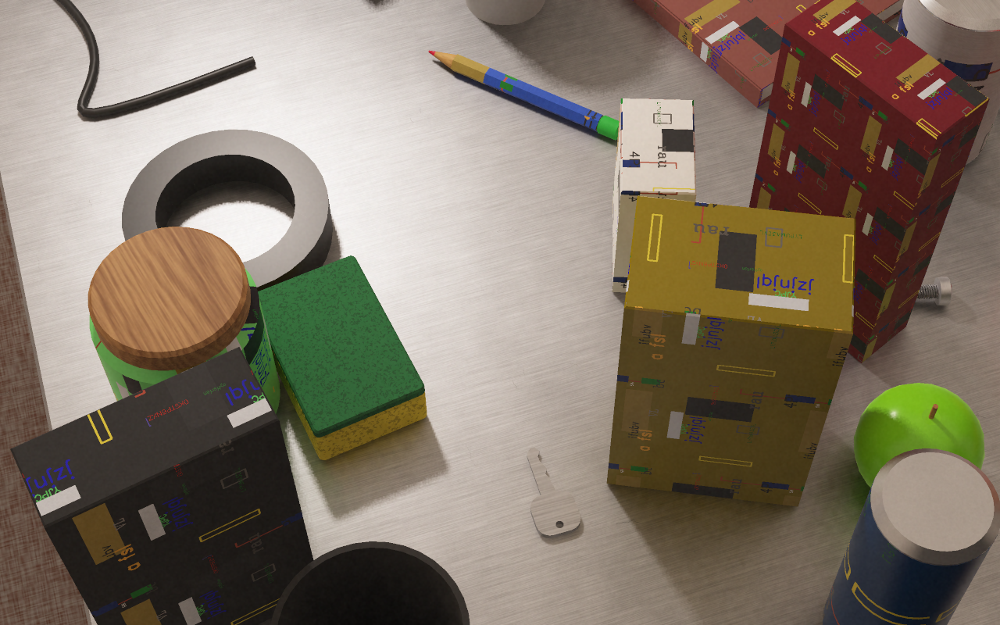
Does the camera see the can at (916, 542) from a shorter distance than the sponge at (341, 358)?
Yes.
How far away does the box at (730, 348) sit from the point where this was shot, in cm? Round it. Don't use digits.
Seventy centimetres.
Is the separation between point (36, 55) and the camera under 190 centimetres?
Yes.
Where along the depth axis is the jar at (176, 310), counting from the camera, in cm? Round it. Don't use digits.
Seventy-five centimetres.
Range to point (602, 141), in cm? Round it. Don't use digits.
Ninety-four centimetres.
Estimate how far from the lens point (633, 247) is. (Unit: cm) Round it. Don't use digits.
Seventy centimetres.
